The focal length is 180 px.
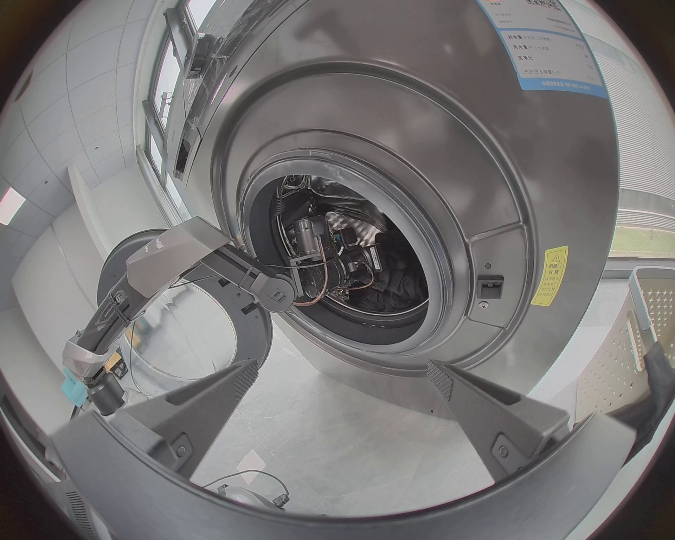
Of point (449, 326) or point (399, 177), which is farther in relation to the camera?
point (449, 326)

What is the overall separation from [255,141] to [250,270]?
0.16 metres

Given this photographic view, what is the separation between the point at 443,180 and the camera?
0.10m

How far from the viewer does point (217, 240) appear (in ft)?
0.72

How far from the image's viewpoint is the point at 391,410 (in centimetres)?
44.0

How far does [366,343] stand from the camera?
30.9 centimetres

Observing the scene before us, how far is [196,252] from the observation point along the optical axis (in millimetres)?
199

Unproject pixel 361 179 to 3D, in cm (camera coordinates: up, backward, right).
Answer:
(7.0, -13.3, 1.8)

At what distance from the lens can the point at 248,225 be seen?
26.4 cm

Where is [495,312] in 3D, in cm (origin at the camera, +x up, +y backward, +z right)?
(-3.9, -13.3, 14.5)

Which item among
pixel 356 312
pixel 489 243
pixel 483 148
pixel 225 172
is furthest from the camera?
pixel 356 312

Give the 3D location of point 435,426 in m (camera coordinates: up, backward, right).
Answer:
(-0.415, -0.351, 0.258)

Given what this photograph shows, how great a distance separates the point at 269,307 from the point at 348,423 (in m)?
0.47

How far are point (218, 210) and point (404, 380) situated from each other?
468 mm

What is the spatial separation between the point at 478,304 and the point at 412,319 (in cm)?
14.2

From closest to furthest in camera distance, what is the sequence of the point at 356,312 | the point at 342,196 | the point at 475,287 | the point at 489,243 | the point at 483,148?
the point at 483,148
the point at 489,243
the point at 475,287
the point at 356,312
the point at 342,196

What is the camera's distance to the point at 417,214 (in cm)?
13.0

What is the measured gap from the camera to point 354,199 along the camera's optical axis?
1.548ft

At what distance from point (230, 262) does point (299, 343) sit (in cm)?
36.3

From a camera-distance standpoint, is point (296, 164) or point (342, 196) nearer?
point (296, 164)

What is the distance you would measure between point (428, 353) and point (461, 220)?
0.19 m

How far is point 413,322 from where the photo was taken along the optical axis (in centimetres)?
26.6
